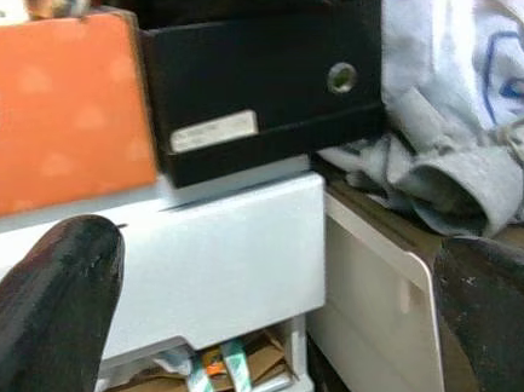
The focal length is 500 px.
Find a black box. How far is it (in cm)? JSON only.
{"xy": [257, 74], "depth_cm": 37.1}
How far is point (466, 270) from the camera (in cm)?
9.1
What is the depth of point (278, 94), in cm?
38.3
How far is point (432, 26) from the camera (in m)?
0.470
